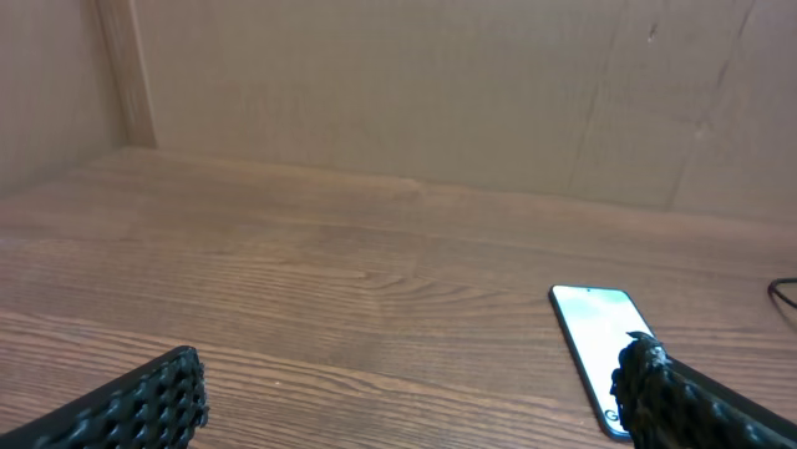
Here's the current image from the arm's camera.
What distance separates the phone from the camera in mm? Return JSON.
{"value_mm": 367}
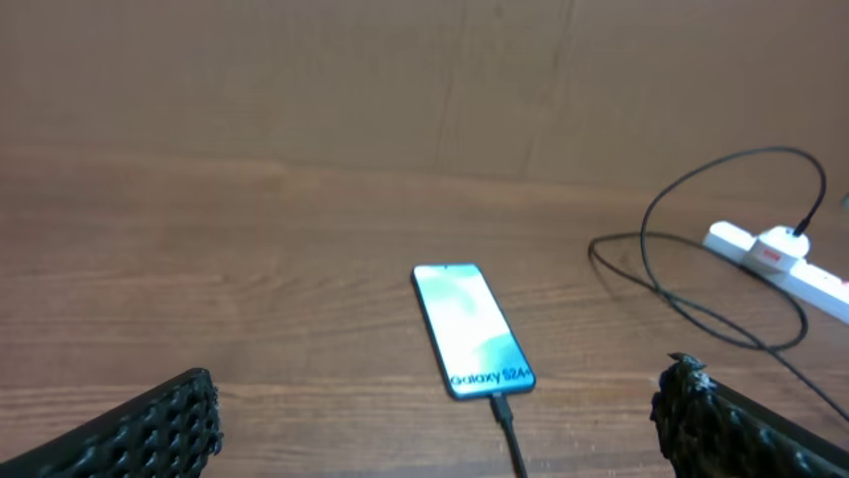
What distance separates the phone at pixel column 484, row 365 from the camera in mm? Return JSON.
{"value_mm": 360}
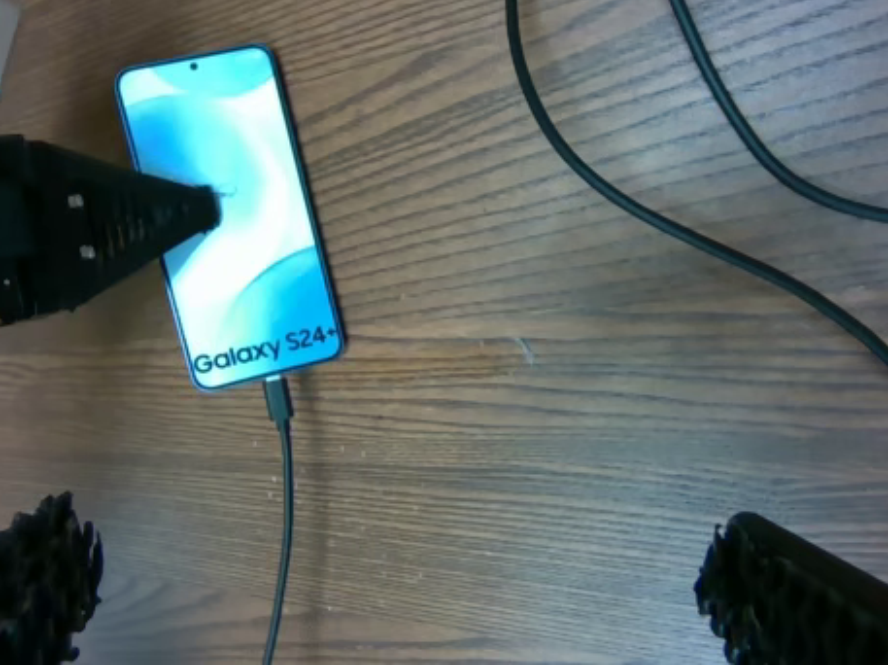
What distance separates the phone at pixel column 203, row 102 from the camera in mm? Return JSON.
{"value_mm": 304}
